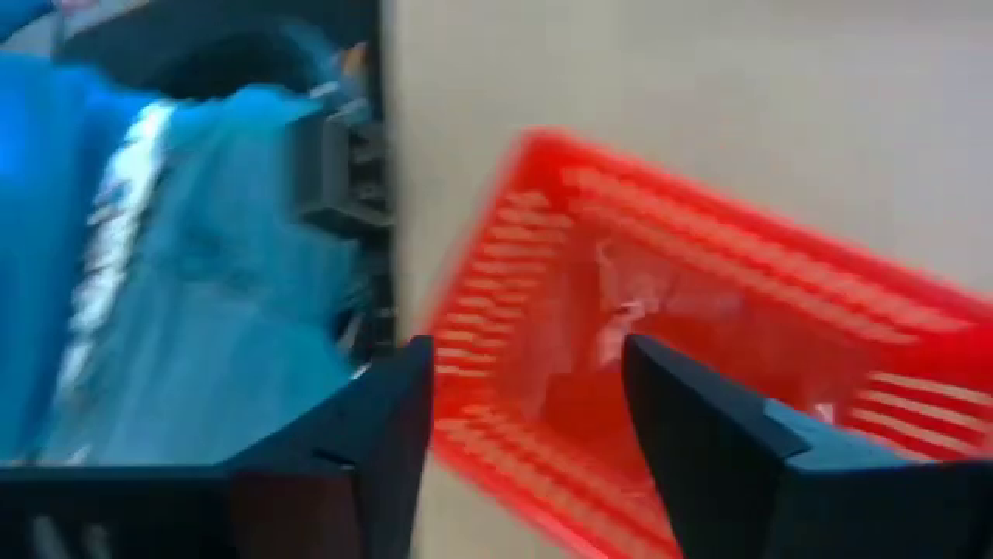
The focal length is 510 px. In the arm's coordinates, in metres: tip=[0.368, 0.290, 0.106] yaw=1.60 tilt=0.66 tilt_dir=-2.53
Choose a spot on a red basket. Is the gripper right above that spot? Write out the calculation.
Red basket: pixel (730, 329)
Where the gripper would land: (628, 369)
Gap right in the picture ~ 0.041 m
Gap up in the picture ~ 0.016 m
Picture right, in the arm's axes = (cos(yaw), sin(yaw)) = (cos(1.60), sin(1.60)) = (-0.029, 1.000)
Picture up, in the arm's axes = (-sin(yaw), cos(yaw)) = (-1.000, -0.029)
Move = gap right * picture right + gap up * picture up = 0.041 * (-0.029, 1.000) + 0.016 * (-1.000, -0.029) = (-0.017, 0.041) m
Target = tip + move = (0.368, 0.290) + (-0.017, 0.041) = (0.351, 0.331) m
Distance to move = sqrt((-0.017)**2 + 0.041**2) = 0.044 m
Lined up (within 0.02 m)? 0.044 >= 0.02, so no
